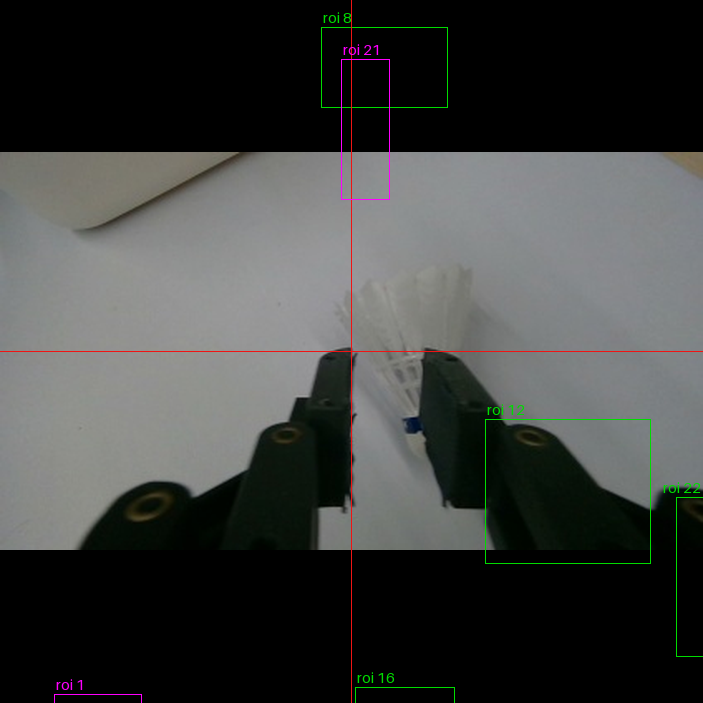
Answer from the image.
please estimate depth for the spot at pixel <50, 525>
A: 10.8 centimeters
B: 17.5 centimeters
B: 17.5 centimeters
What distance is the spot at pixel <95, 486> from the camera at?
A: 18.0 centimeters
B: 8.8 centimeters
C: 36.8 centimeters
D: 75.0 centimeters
A: 18.0 centimeters
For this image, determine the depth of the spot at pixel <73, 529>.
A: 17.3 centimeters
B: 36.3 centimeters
A: 17.3 centimeters
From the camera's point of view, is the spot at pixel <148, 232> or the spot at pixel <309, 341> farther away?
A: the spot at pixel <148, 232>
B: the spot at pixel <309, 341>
A: the spot at pixel <148, 232>
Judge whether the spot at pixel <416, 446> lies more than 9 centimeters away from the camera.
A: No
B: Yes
B: Yes
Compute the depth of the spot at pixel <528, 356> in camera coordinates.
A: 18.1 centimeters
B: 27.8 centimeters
A: 18.1 centimeters
